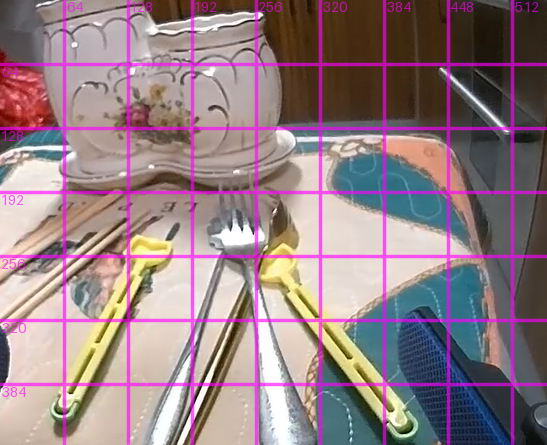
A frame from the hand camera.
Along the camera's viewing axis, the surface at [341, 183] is 337mm out.
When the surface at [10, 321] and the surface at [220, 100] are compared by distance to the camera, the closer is the surface at [10, 321].
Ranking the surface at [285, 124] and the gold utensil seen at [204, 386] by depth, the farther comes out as the surface at [285, 124].
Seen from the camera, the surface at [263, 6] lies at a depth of 1560mm.
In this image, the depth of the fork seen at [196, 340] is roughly 206mm.
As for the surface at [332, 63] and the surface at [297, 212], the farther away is the surface at [332, 63].
